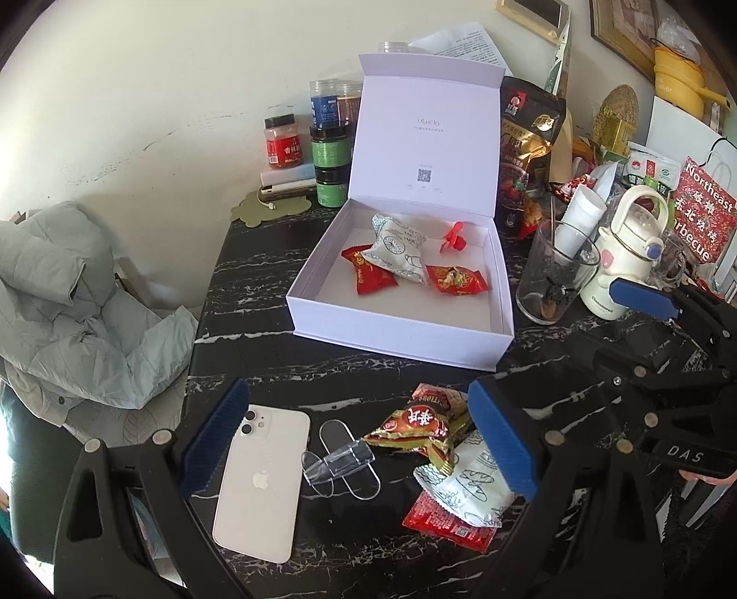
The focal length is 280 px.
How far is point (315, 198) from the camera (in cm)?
54.4
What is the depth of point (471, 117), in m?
0.347
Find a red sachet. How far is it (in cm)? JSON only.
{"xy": [372, 277], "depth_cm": 34.9}
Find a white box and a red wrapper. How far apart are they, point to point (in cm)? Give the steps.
White box: at (428, 111), depth ~ 36.0 cm
Red wrapper: at (451, 279), depth ~ 32.6 cm
Offset across the image ~ 26.5 cm
Depth offset = 36.0 - 32.6 = 3.4 cm
Distance = sqrt(offset across the image**2 + depth offset**2) = sqrt(26.5**2 + 3.4**2) = 26.7 cm
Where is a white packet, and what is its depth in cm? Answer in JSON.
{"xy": [397, 248], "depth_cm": 33.2}
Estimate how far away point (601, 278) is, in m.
0.256
